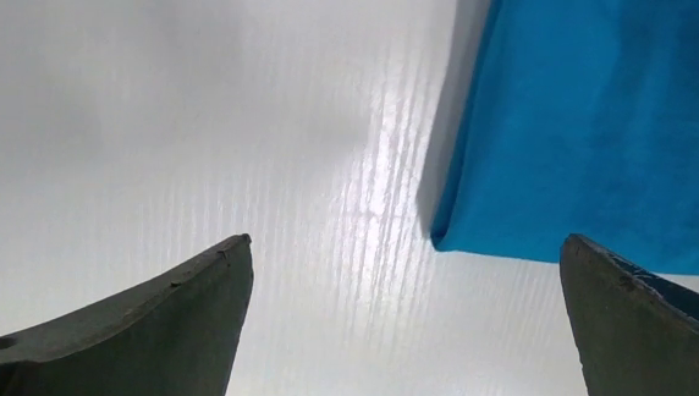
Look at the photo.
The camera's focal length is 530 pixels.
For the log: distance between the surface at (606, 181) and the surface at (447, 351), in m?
~0.113 m

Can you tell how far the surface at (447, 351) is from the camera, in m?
~0.253 m

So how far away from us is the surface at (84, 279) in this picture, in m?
~0.198 m

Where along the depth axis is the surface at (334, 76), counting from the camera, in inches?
~7.9 in

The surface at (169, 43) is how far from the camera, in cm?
~18.3 cm

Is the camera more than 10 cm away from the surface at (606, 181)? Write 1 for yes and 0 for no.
1

